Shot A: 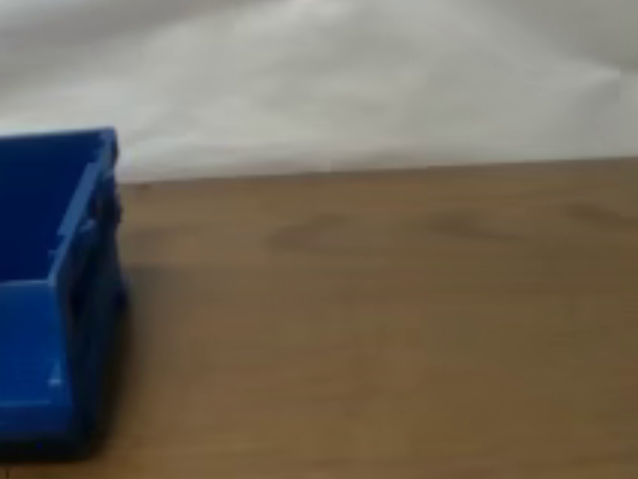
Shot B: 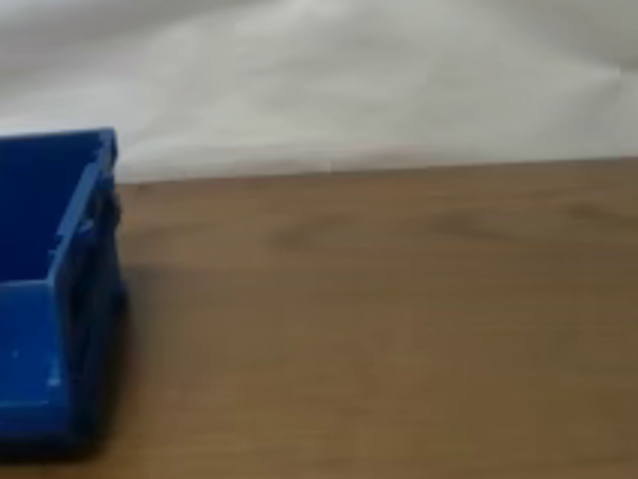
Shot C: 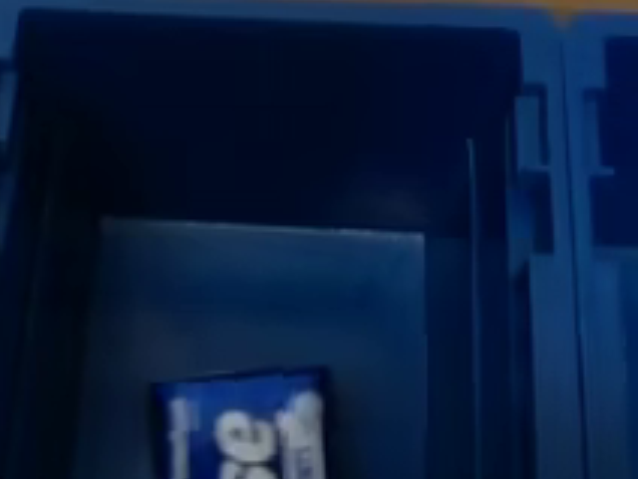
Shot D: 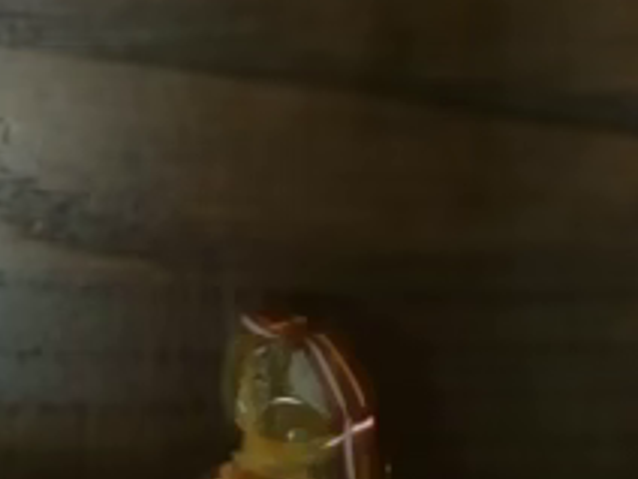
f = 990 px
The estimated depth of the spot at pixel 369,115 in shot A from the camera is 605 mm.
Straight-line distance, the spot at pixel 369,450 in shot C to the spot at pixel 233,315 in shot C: 44 mm.
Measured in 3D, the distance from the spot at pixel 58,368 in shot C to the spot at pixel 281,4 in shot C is 87 mm.
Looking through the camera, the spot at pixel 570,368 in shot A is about 432 mm away.
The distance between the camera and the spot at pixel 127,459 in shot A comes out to 382 mm.
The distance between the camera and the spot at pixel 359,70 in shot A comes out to 591 mm.
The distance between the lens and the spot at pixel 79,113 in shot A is 593 mm.
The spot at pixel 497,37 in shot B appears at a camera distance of 587 mm.
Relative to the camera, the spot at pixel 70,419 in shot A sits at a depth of 358 mm.
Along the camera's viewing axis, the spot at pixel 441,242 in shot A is 540 mm out.
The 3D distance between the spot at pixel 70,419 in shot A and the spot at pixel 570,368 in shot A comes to 213 mm.
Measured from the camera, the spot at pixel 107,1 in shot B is 562 mm away.
